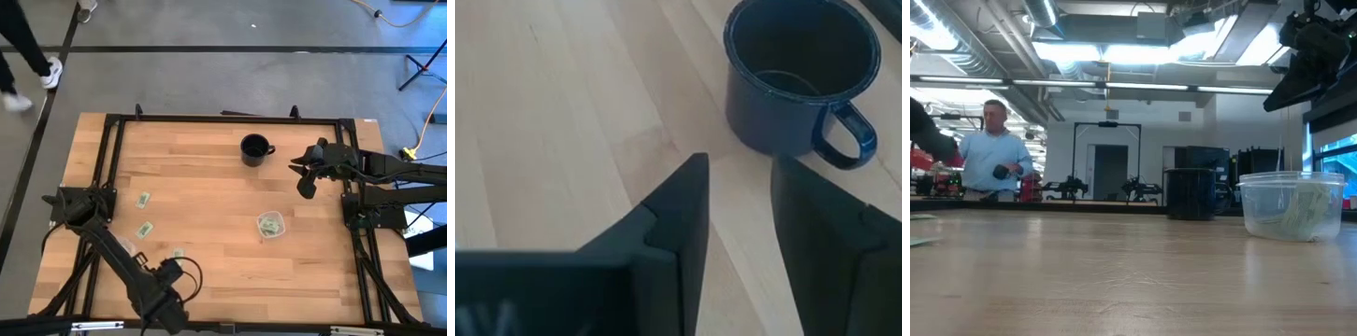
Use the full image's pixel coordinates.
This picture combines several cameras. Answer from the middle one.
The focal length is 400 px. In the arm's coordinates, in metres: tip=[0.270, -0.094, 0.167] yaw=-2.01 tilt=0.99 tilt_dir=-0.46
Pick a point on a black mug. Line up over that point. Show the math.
Black mug: pixel (800, 66)
Spot straight below the gripper: (712, 310)
Offset right in the image ~ 0.074 m
Offset up in the image ~ 0.181 m
Image right, in the arm's axes = (cos(yaw), sin(yaw)) = (cos(-2.01), sin(-2.01)) = (-0.425, -0.905)
Image up, in the arm's axes = (-sin(yaw), cos(yaw)) = (0.905, -0.425)
Move = offset right * image right + offset up * image up = 0.074 * (-0.425, -0.905) + 0.181 * (0.905, -0.425) = (0.132, -0.144) m
New position = tip + move = (0.270, -0.094) + (0.132, -0.144) = (0.402, -0.238) m
Distance to move = sqrt(0.132**2 + (-0.144)**2) = 0.195 m
Lined up before the move (within 0.02 m)? 0.195 >= 0.02, so no
